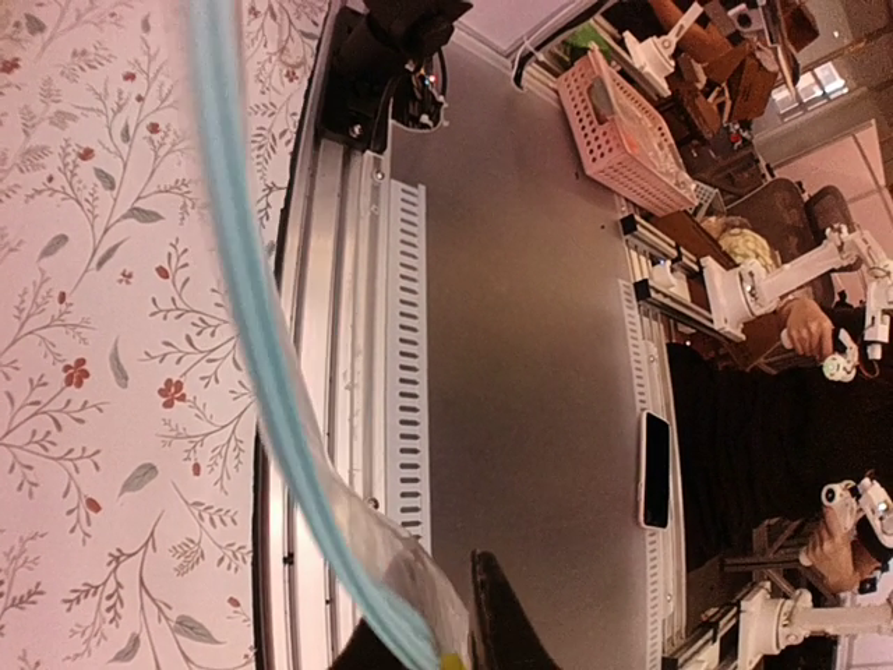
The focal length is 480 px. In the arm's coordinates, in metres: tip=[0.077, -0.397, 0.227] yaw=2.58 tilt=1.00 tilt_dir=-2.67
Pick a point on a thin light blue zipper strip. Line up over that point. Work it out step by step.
Thin light blue zipper strip: at (401, 638)
Spot straight below the gripper: (221, 513)
Gap right in the image ≈ -0.025 m (measured in the arm's xy plane; from this camera angle, the point appears right of the landing spot)
Gap up in the image ≈ -0.007 m
Image right, in the arm's axes = (cos(yaw), sin(yaw)) = (cos(2.58), sin(2.58)) = (-0.846, 0.533)
Image up, in the arm's axes = (-sin(yaw), cos(yaw)) = (-0.533, -0.846)
Move = gap right * image right + gap up * image up = -0.025 * (-0.846, 0.533) + (-0.007) * (-0.533, -0.846) = (0.025, -0.007) m
Target = tip + move = (0.077, -0.397) + (0.025, -0.007) = (0.102, -0.404) m
Length of the move = sqrt(0.025^2 + (-0.007)^2) = 0.026 m
Lined up to begin with (within 0.02 m)? 0.026 >= 0.02, so no
